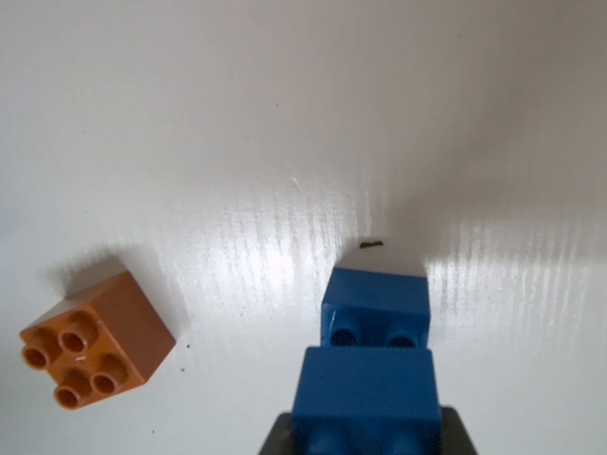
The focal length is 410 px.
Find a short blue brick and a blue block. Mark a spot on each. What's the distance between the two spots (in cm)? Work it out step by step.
Short blue brick: at (376, 311), depth ≈ 11.4 cm
Blue block: at (364, 417), depth ≈ 8.0 cm
Gap across the image ≈ 1.2 cm
Depth gap = 11.4 - 8.0 = 3.4 cm
Straight-line distance = √(gap across the image² + depth gap²) = √(1.2² + 3.4²) = 3.6 cm
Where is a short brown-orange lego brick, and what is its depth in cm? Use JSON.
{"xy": [98, 341], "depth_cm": 13.1}
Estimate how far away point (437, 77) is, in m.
0.114
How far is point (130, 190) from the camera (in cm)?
13.2
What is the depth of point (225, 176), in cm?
12.8
